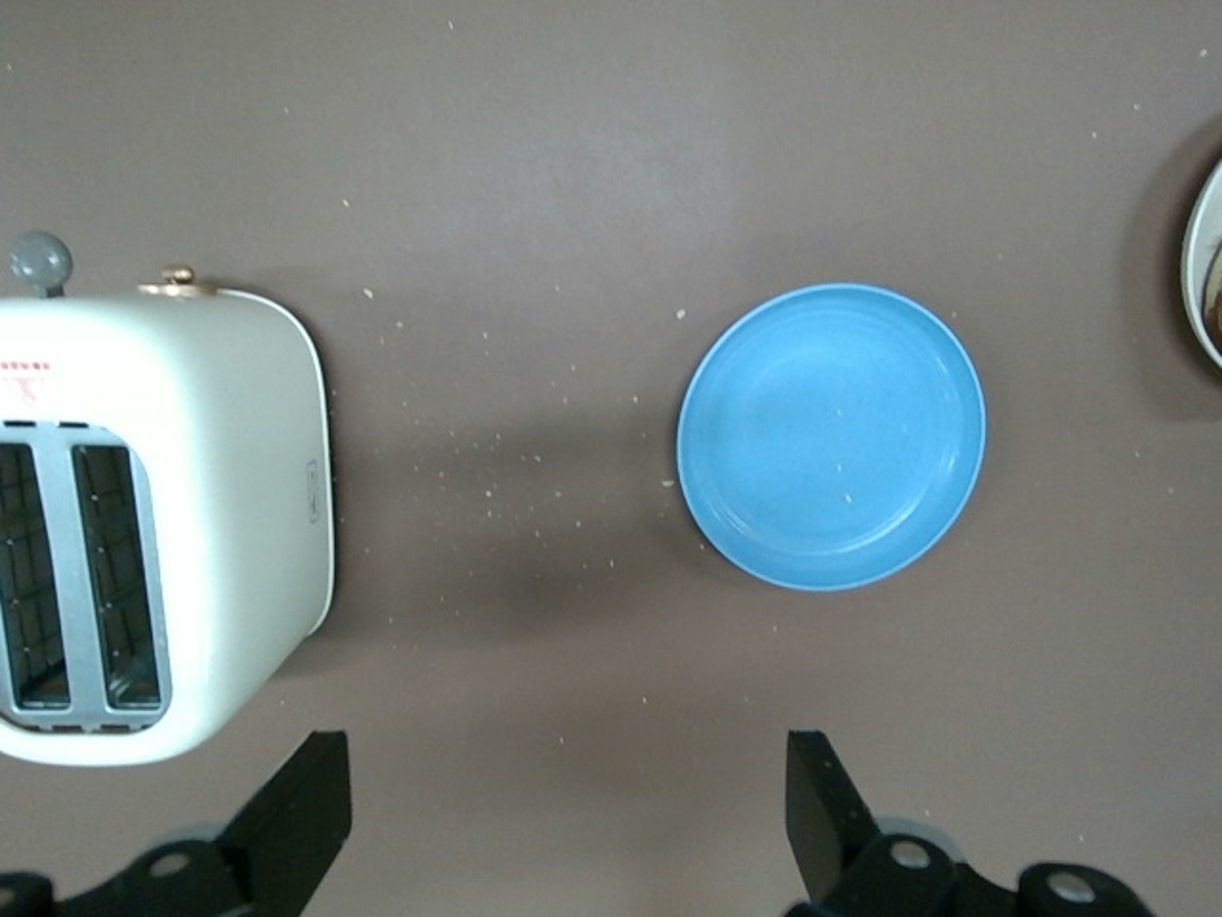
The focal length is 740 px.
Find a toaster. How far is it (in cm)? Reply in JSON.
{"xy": [167, 533], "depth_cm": 32.4}
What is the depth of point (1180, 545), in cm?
51.8
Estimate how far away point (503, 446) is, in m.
0.49
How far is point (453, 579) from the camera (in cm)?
51.0
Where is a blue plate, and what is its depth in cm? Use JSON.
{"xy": [833, 415], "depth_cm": 48.4}
